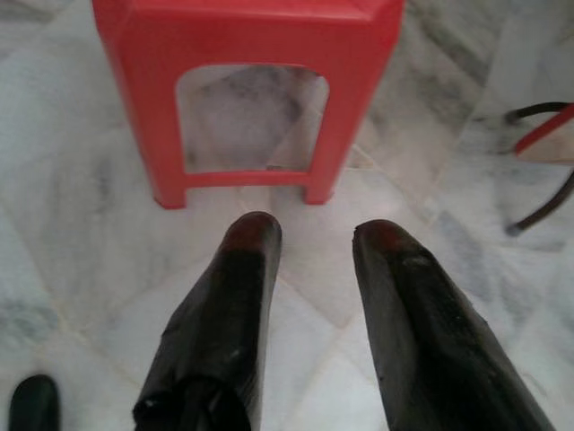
What distance is point [327, 390] from the camera at?
64.3 cm
Seen from the camera, which is farther off, point [57, 228] or point [475, 65]?
point [475, 65]
Compute the depth of point [52, 381] in camera coordinates.
59.0 cm
Work out how far point [348, 395] is from the camera's viewpoint.
64.6 cm
Distance of point [311, 405] from the lens?
63.4 cm
